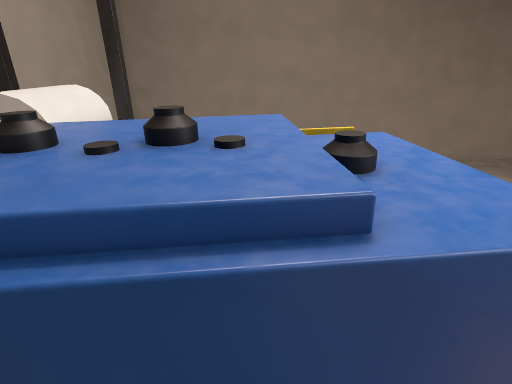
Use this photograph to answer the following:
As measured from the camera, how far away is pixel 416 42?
3.831 m

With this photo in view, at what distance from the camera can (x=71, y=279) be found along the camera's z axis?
0.231 m

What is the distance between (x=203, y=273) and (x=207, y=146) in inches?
9.50

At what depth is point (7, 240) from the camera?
25.3 centimetres

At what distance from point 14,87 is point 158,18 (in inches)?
98.92

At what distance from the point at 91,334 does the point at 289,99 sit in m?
3.949

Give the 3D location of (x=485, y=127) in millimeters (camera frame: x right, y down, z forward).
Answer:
(3172, -891, 4323)

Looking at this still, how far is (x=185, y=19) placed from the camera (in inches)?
138.40

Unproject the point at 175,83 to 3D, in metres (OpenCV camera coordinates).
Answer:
(-0.965, -1.301, 3.751)

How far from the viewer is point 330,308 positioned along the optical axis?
25.9 centimetres

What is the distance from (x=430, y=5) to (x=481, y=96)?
1.400 m

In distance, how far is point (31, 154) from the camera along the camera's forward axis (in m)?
0.422

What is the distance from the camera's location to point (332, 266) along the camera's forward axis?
0.799 ft

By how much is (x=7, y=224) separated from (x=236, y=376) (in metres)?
0.229

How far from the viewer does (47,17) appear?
206.7 centimetres

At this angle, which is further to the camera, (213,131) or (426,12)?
(426,12)

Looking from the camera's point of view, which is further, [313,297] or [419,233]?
[419,233]

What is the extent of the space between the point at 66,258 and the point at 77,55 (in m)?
2.770

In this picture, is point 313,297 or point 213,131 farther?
point 213,131

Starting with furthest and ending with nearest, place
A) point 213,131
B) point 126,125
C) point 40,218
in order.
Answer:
point 126,125 → point 213,131 → point 40,218

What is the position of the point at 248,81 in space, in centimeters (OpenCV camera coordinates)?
(-9.2, -134.9, 381.9)

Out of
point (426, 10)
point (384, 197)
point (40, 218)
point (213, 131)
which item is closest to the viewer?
point (40, 218)

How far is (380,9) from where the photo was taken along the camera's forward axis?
3.660 m
